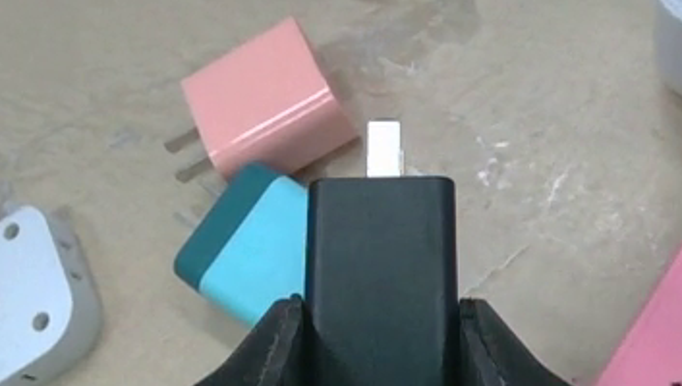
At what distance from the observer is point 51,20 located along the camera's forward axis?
337 millimetres

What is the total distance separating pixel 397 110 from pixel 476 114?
0.085 ft

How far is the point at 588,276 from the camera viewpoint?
0.736ft

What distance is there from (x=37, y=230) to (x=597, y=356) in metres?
0.175

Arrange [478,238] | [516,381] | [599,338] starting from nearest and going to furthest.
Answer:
1. [516,381]
2. [599,338]
3. [478,238]

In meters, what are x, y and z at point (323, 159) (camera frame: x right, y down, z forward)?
(-0.005, -0.011, 0.267)

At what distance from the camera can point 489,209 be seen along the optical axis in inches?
9.54

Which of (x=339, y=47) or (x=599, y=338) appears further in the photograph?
(x=339, y=47)

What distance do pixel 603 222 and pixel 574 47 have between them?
5.9cm

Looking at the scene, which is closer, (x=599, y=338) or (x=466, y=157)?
(x=599, y=338)

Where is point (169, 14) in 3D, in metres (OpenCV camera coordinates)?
(-0.063, -0.067, 0.317)

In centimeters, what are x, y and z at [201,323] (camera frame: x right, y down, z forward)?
(-4.2, 4.0, 25.8)

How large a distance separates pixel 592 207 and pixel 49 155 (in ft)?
0.626

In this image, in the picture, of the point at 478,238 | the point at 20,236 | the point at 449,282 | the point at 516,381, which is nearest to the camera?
the point at 516,381

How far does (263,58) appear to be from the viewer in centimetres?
25.9

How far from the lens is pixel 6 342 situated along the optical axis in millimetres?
258

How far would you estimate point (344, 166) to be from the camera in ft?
0.866

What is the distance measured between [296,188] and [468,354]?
4.62 inches

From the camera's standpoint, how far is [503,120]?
253mm

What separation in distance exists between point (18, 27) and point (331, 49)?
13.8cm

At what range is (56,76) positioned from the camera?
32.2 centimetres

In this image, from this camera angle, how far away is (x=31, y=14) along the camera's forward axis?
1.121 ft

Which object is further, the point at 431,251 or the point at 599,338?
the point at 599,338
